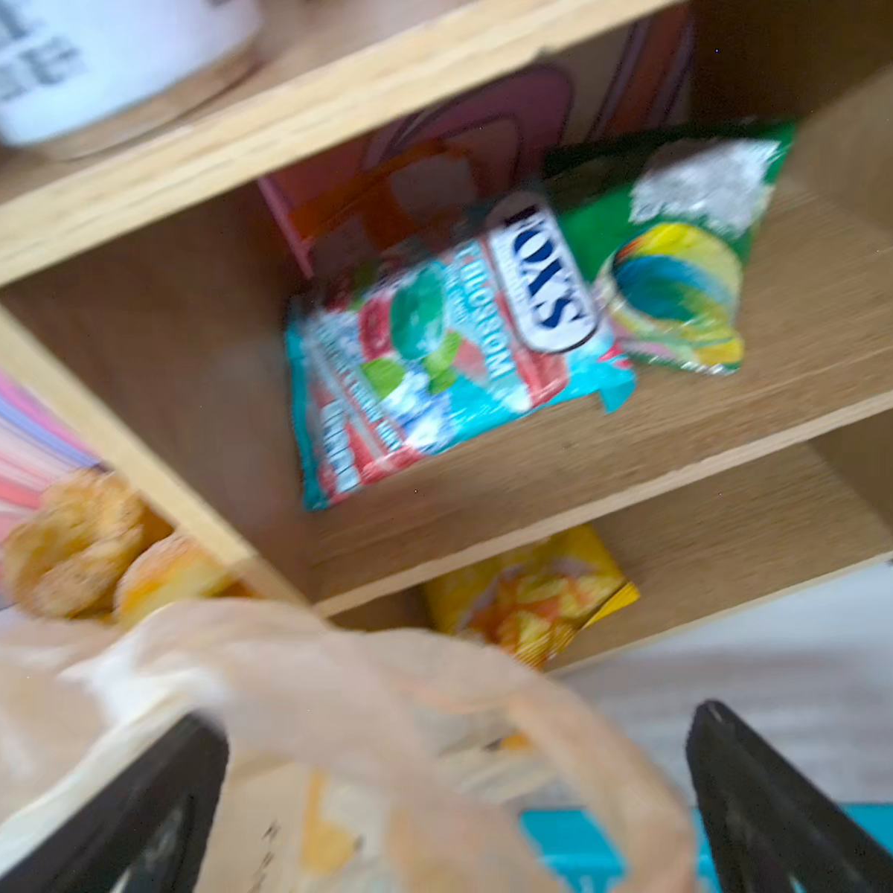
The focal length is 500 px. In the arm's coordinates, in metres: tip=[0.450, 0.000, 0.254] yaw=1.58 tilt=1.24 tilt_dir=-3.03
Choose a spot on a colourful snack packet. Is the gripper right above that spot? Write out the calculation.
Colourful snack packet: pixel (451, 349)
Going straight down, the gripper lands at: (550, 835)
Error right in the image ≈ -0.009 m
Error up in the image ≈ 0.149 m
Image right, in the arm's axes = (cos(yaw), sin(yaw)) = (cos(1.58), sin(1.58)) = (-0.009, 1.000)
Image up, in the arm's axes = (-sin(yaw), cos(yaw)) = (-1.000, -0.009)
Move = error right · image right + error up · image up = -0.009 · (-0.009, 1.000) + 0.149 · (-1.000, -0.009) = (-0.149, -0.010) m
Goal = tip + move = (0.450, 0.000) + (-0.149, -0.010) = (0.301, -0.010) m
Distance to move = √((-0.149)² + (-0.010)²) = 0.149 m
Lined up (within 0.02 m)? 0.149 ≥ 0.02, so no
